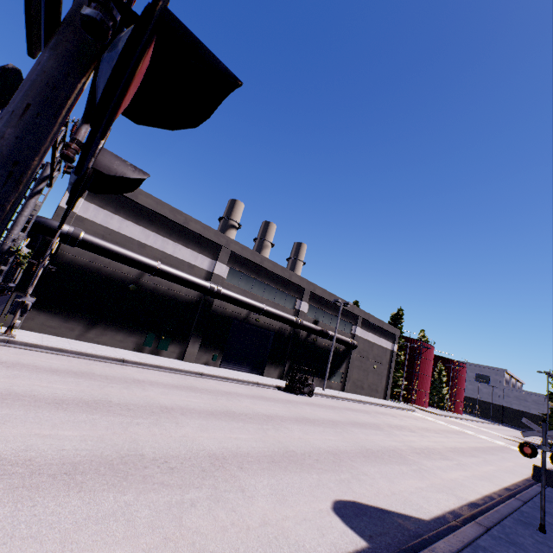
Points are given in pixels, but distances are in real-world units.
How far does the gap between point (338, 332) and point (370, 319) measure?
700 centimetres

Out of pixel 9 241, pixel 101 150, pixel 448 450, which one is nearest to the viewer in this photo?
pixel 101 150

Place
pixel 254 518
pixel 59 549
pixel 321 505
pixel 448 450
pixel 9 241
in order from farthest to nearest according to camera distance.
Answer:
pixel 448 450, pixel 9 241, pixel 321 505, pixel 254 518, pixel 59 549

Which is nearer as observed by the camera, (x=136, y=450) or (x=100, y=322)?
(x=136, y=450)

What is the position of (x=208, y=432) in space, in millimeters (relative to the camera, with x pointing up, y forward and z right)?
(-4922, 8727, -2141)

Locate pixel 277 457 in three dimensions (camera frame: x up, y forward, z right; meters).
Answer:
(-5.41, 8.26, 0.04)

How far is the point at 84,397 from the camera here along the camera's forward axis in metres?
8.77

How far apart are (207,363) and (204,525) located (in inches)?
766

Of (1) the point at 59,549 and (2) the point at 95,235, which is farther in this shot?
(2) the point at 95,235

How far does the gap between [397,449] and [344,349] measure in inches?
866

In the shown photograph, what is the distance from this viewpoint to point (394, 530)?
5.98 metres

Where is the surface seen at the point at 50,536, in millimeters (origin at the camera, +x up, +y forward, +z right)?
(-3325, 3541, -2894)

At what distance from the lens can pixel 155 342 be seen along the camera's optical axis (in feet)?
67.3

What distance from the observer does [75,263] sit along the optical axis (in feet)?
57.3

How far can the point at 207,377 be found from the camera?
1870 centimetres

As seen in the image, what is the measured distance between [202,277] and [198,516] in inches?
761

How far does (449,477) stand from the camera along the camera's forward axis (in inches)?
443

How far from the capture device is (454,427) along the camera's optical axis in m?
32.8

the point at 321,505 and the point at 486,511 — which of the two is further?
the point at 486,511

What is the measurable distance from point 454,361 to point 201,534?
80.8 meters

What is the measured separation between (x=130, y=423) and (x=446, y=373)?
7463cm

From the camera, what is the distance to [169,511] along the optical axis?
4.62 meters

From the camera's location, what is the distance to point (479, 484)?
1147 centimetres
